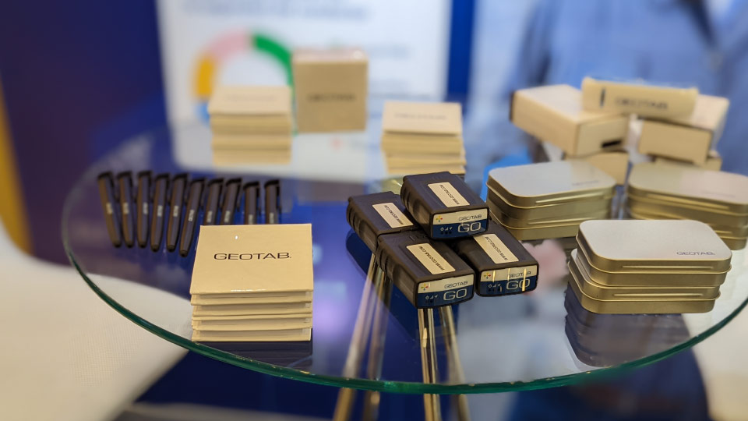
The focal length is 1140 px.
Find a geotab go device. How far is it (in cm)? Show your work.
Location: (425, 269)
Edges: (377, 242), (472, 297)
Apparent size = √((472 − 377)² + (297 − 242)²) = 110 px
Real size ≈ 8.1 cm
Distance = focal length × real size ÷ apparent size = 1140 × 8.1 ÷ 110 = 83.9 cm
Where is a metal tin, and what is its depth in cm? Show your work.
Location: (633, 304)
Edges: (571, 288), (710, 310)
Apparent size = √((710 − 571)² + (310 − 288)²) = 141 px
Real size ≈ 10.6 cm
Distance = focal length × real size ÷ apparent size = 1140 × 10.6 ÷ 141 = 85.7 cm
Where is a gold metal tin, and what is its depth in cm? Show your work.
Location: (640, 289)
Edges: (577, 269), (718, 295)
Apparent size = √((718 − 577)² + (295 − 269)²) = 143 px
Real size ≈ 10.8 cm
Distance = focal length × real size ÷ apparent size = 1140 × 10.8 ÷ 143 = 86.1 cm
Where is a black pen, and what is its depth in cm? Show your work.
Location: (191, 215)
Edges: (183, 255), (198, 178)
Apparent size = √((198 − 183)² + (255 − 178)²) = 78 px
Real size ≈ 6.8 cm
Distance = focal length × real size ÷ apparent size = 1140 × 6.8 ÷ 78 = 99.4 cm
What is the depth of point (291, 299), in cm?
83.2
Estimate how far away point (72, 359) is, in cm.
103.3
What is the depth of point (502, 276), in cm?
86.0
